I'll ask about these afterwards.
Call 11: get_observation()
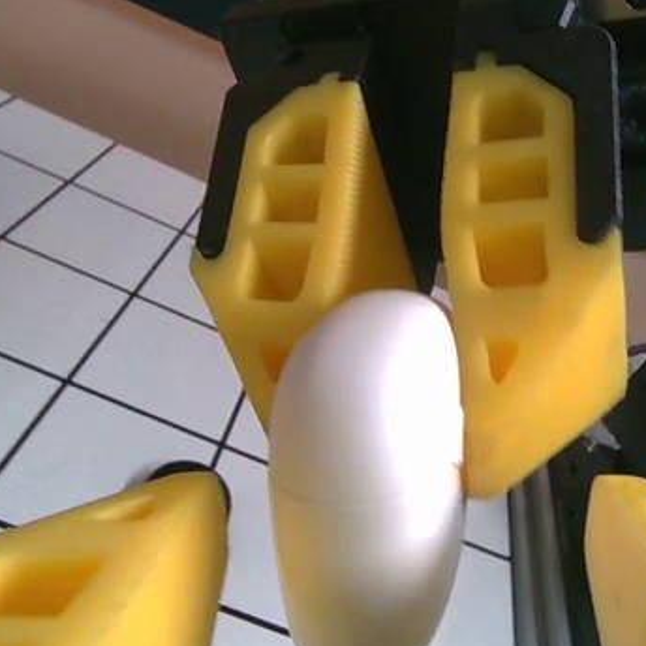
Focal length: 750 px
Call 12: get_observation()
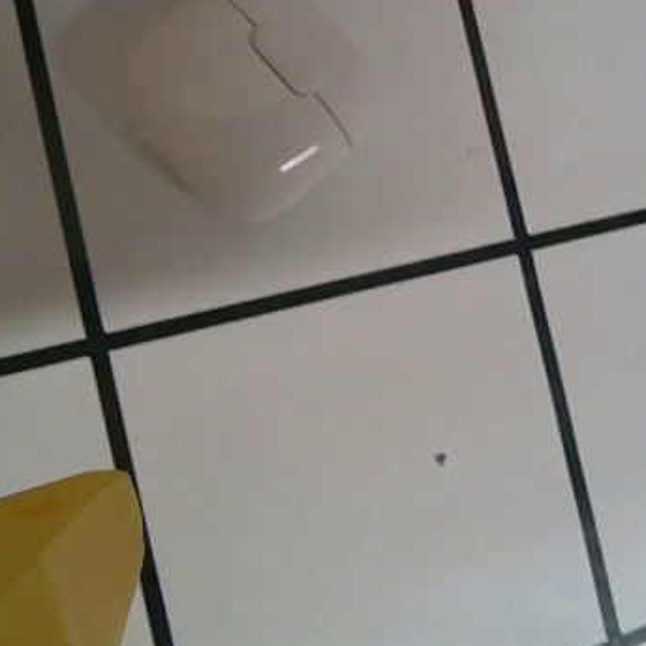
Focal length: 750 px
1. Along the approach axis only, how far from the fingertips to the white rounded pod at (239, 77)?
8.4 cm
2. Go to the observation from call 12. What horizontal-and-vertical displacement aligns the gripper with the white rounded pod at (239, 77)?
left by 3.4 cm and up by 3.4 cm
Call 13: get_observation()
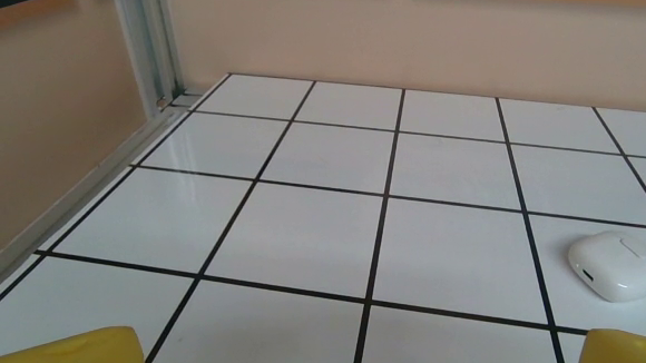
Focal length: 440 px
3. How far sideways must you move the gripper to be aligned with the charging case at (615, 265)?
right by 14.9 cm
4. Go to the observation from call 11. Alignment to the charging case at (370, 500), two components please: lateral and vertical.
left by 0.4 cm and up by 1.1 cm
